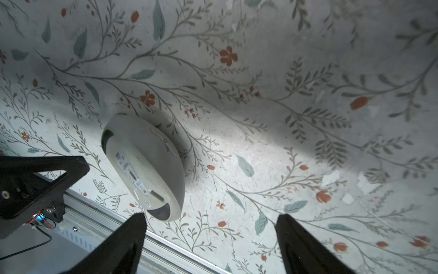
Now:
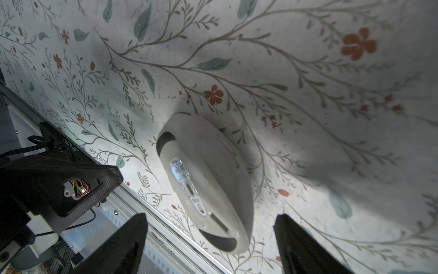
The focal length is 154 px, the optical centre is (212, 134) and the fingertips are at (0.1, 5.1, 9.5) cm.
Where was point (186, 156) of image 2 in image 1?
[123, 146]
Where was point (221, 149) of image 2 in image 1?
[153, 138]
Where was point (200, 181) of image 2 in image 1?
[136, 163]
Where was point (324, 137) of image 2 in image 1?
[225, 119]
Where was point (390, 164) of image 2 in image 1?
[264, 131]
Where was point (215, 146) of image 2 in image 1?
[148, 136]
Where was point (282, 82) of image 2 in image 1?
[192, 83]
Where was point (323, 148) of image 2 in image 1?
[226, 127]
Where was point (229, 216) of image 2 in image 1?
[159, 185]
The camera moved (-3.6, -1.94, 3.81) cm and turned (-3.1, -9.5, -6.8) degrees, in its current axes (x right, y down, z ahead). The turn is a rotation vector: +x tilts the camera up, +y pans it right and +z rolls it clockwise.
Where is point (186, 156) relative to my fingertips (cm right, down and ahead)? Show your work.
In image 1: (123, 146)
Lens distortion: small
With the camera's turn undone = (123, 146) rotated by (3.1, 9.5, 6.8) degrees = (154, 129)
Shift in x = 154 - 186 = -32 px
Pixels from centre = 154 - 212 = -58 px
Depth = (focal length * move right - pixels from centre * move ahead) / shift = (154 * (-3.6) - (-58) * 3.81) / (-32) = (-554.4 - (-220.98)) / (-32) = -333.42 / (-32) = 10.4 cm
Right of the camera = (x - centre x) * depth / focal length = (186 - 212) * 10.4 / 154 = -1.8 cm
Down from the camera = (y - centre y) * depth / focal length = (156 - 134) * 10.4 / 154 = 1.5 cm
Offset = (right, down, depth) - fingertips = (-1.8, 1.5, 10.4) - (0.1, 5.1, 9.5) = (-1.9, -3.6, 0.9) cm
Between the fingers? no
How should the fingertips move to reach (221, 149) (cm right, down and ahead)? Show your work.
In image 1: (153, 138)
Lens distortion: small
With the camera's turn undone = (153, 138) rotated by (3.1, 9.5, 6.8) degrees = (181, 124)
Shift in x = 181 - 221 = -40 px
Pixels from centre = 181 - 212 = -31 px
Depth = (focal length * move right - pixels from centre * move ahead) / shift = (154 * (-3.6) - (-31) * 3.81) / (-40) = (-554.4 - (-118.11)) / (-40) = -436.29 / (-40) = 10.9 cm
Right of the camera = (x - centre x) * depth / focal length = (221 - 212) * 10.9 / 154 = 0.6 cm
Down from the camera = (y - centre y) * depth / focal length = (149 - 134) * 10.9 / 154 = 1.1 cm
Offset = (right, down, depth) - fingertips = (0.6, 1.1, 10.9) - (0.1, 5.1, 9.5) = (0.5, -4.0, 1.4) cm
Between the fingers? no
